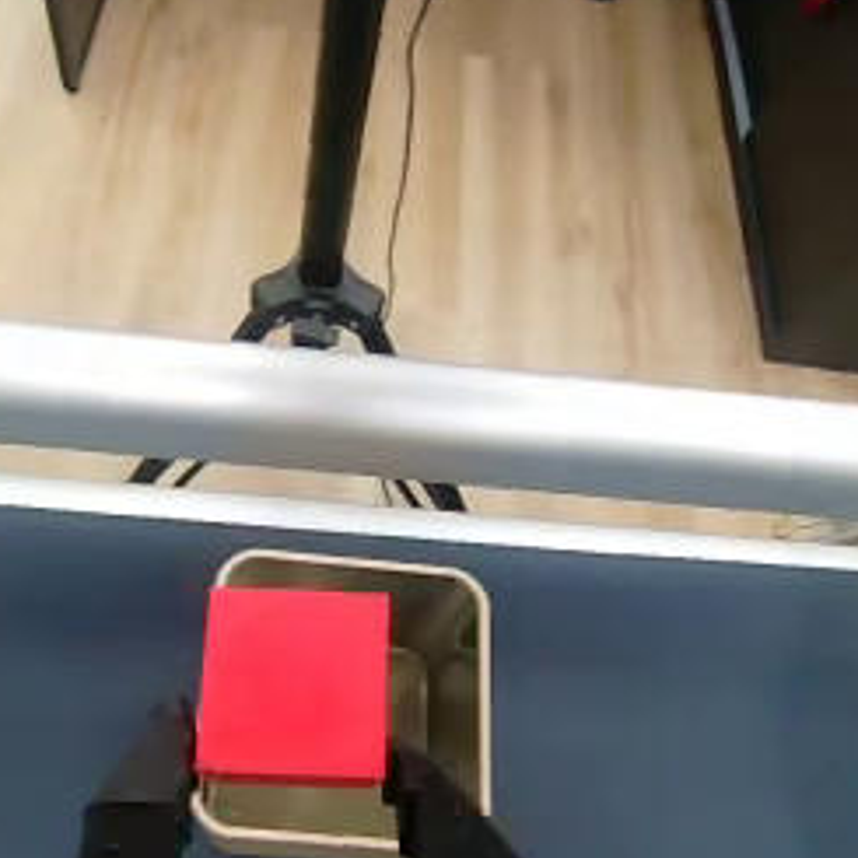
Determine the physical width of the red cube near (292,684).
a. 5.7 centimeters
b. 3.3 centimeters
b. 3.3 centimeters
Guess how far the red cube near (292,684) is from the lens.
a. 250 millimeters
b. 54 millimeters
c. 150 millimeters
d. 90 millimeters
c. 150 millimeters
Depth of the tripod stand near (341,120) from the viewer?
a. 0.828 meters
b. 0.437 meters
b. 0.437 meters
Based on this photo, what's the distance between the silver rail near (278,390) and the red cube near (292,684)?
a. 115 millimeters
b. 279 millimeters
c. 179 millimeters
a. 115 millimeters
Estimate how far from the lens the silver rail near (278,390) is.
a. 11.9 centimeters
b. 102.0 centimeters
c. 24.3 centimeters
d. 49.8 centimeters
c. 24.3 centimeters
